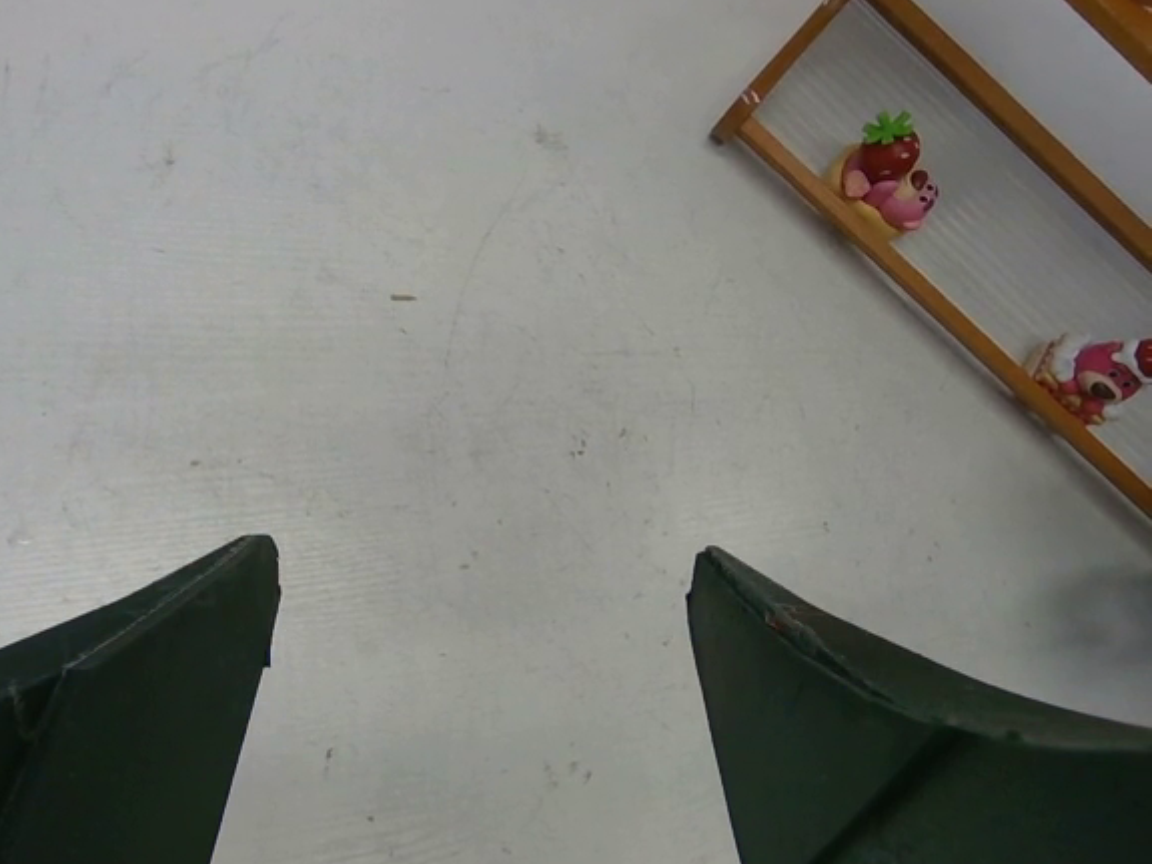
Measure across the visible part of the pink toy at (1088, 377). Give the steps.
Actual size ≈ 4.9 cm
Edge pixels: (1088, 339), (1088, 423)
Size in the image = 423 − 339 = 84 px
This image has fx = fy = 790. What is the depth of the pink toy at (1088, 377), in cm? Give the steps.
Depth = focal length × actual size ÷ size in the image = 790 × 4.9 ÷ 84 = 46.1 cm
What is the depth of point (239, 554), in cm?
13.1
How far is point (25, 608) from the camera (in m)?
0.303
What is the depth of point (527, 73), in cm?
43.1
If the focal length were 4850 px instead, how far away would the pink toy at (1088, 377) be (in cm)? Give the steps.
Depth = focal length × actual size ÷ size in the image = 4850 × 4.9 ÷ 84 = 282.9 cm
